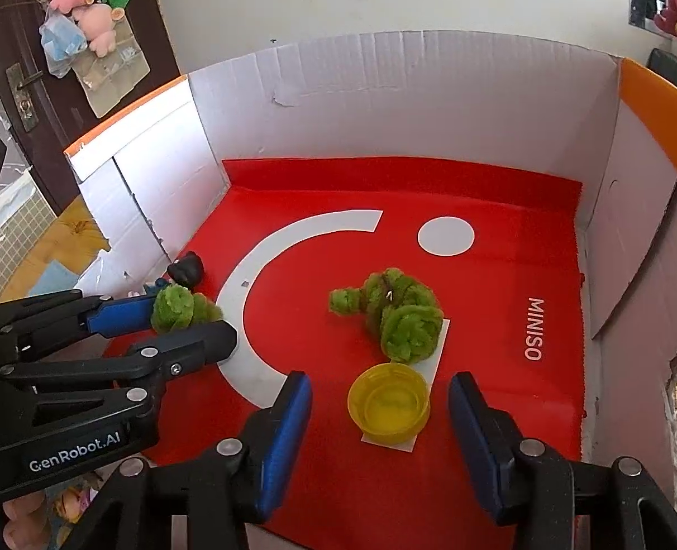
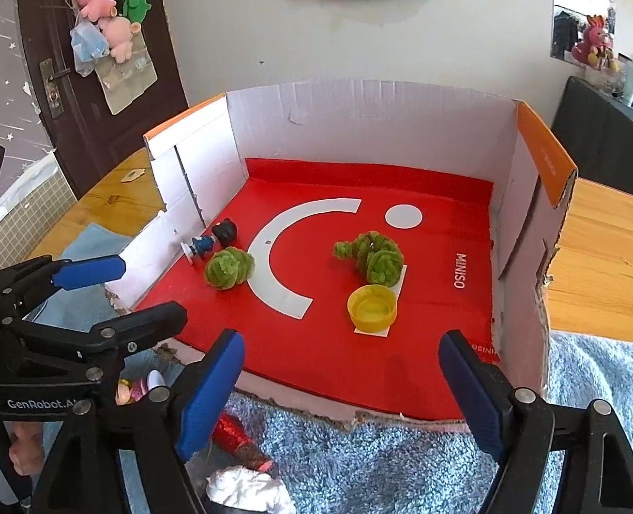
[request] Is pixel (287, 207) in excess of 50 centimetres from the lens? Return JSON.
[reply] {"value": false}
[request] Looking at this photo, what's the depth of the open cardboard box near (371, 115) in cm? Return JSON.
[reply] {"value_cm": 23.6}
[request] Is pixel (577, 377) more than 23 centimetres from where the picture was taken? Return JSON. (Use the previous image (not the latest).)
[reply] {"value": false}
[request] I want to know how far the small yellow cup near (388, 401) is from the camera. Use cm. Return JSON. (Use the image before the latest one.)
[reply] {"value_cm": 12.3}
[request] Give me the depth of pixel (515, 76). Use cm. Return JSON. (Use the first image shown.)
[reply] {"value_cm": 13.7}
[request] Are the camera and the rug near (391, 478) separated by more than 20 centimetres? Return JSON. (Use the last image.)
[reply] {"value": false}
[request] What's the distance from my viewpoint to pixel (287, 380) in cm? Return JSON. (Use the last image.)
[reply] {"value_cm": 15.9}
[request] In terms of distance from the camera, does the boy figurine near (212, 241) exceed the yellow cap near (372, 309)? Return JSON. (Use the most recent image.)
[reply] {"value": true}
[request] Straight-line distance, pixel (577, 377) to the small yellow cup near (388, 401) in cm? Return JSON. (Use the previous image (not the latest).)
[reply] {"value_cm": 8.1}
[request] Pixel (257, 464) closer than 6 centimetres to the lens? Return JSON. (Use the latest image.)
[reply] {"value": false}
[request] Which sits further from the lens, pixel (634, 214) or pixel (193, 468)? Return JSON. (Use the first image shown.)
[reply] {"value": "pixel (634, 214)"}
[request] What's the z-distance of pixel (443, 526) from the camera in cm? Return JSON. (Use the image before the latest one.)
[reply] {"value_cm": 8.9}
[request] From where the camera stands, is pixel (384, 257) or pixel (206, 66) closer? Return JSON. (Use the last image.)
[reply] {"value": "pixel (384, 257)"}
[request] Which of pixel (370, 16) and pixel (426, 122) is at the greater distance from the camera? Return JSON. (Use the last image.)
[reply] {"value": "pixel (370, 16)"}
